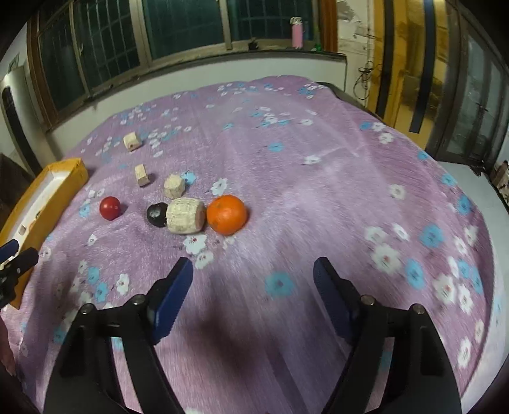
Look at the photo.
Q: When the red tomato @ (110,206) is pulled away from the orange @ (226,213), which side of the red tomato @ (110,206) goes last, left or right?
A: right
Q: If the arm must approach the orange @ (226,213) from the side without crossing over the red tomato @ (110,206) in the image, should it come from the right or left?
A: right
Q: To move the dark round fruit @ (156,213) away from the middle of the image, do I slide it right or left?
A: left
